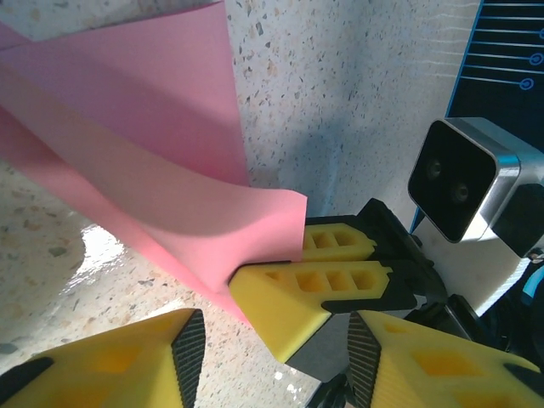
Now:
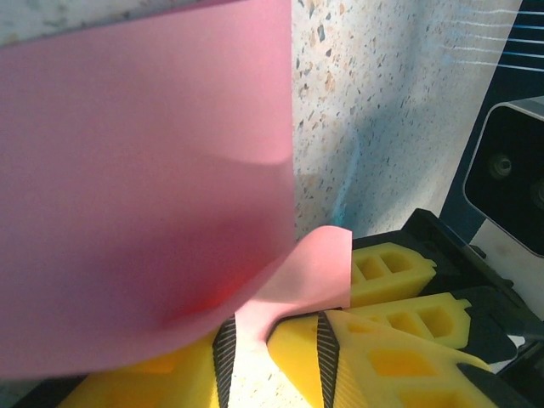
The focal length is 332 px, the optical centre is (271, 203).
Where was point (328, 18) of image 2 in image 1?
[265, 17]
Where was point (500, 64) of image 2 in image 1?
[461, 75]
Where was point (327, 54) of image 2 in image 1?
[267, 46]
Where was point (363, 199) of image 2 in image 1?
[319, 179]
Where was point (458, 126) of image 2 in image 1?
[420, 128]
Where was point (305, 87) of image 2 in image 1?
[249, 69]
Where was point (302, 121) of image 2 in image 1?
[248, 97]
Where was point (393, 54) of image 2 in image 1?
[332, 52]
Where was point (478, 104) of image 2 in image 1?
[442, 110]
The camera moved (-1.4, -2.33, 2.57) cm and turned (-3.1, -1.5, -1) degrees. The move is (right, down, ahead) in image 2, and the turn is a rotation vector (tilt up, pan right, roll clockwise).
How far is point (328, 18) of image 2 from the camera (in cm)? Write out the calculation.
Match in image 1: (265, 17)
Lens distortion: small
Corrected for the turn = (265, 17) rotated by (3.1, 1.5, 1) degrees = (277, -7)
Shift in x = 277 - 328 = -51 px
Pixels from centre = 277 - 271 = 6 px
Depth = (focal length * move right - pixels from centre * move ahead) / shift = (332 * (-1.4) - 6 * 2.57) / (-51) = (-464.8 - 15.42) / (-51) = -480.22 / (-51) = 9.4 cm
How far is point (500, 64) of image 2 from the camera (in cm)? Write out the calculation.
Match in image 1: (461, 75)
Lens distortion: small
Corrected for the turn = (461, 75) rotated by (3.1, 1.5, 1) degrees = (480, 55)
Shift in x = 480 - 500 = -20 px
Pixels from centre = 480 - 271 = 209 px
Depth = (focal length * move right - pixels from centre * move ahead) / shift = (332 * (-1.4) - 209 * 2.57) / (-20) = (-464.8 - 537.13) / (-20) = -1001.93 / (-20) = 50.1 cm
